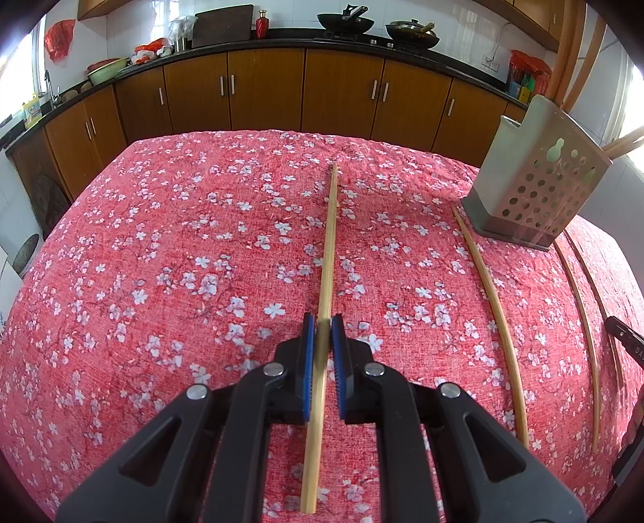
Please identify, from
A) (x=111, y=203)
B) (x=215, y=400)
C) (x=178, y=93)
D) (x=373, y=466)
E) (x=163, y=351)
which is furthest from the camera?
(x=178, y=93)

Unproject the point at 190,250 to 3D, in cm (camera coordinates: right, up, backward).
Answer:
(-9.1, 0.9, -15.6)

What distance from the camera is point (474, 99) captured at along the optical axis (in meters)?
0.953

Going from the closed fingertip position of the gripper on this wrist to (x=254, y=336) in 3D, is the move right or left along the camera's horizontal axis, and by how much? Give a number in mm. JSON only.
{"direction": "left", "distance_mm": 35}

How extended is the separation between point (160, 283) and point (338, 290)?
11.6 centimetres

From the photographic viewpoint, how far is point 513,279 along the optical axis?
167 millimetres

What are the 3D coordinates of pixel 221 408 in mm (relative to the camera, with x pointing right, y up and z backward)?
(-32, -47, -65)

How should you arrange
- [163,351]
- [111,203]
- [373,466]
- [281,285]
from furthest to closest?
[111,203] → [281,285] → [163,351] → [373,466]

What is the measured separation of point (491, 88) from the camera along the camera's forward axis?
34.37 inches

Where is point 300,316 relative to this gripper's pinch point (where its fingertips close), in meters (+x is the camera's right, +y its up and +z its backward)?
(-0.011, 0.005, -0.004)

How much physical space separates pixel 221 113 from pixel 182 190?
1202 mm

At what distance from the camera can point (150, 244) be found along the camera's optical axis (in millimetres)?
154

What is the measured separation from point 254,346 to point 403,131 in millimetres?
1394

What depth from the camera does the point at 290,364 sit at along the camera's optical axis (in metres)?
0.083

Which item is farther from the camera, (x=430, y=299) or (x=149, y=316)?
(x=430, y=299)

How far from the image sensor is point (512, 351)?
12.1 centimetres

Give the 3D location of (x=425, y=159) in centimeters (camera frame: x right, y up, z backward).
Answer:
(13.4, 13.3, -27.8)

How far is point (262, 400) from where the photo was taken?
6.3 centimetres

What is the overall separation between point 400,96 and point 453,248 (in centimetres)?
121.9

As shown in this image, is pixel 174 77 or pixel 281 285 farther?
pixel 174 77

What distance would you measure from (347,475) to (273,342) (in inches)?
3.11

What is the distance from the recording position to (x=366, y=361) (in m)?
0.087

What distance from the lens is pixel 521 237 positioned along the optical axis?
195 millimetres

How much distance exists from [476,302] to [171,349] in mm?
197

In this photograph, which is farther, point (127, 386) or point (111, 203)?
point (111, 203)

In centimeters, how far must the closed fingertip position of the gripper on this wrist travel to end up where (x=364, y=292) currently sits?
3.6

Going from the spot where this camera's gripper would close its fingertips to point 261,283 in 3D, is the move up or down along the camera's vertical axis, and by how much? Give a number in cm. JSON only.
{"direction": "up", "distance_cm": 2.2}
